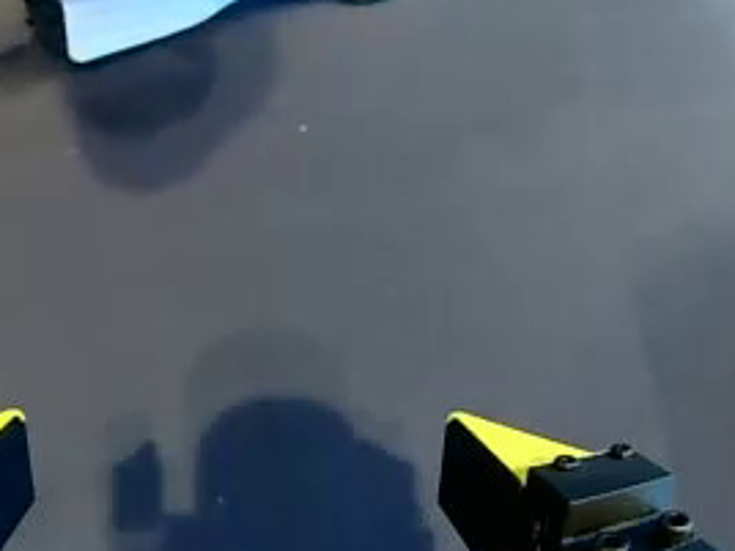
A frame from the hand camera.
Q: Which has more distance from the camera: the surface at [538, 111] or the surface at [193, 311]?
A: The surface at [538, 111].
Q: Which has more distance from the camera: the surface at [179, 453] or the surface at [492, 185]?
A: The surface at [492, 185].
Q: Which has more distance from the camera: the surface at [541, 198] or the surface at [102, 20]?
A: The surface at [541, 198].
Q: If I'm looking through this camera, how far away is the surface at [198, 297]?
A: 241 mm.
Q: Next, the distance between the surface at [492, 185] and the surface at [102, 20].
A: 203 mm.
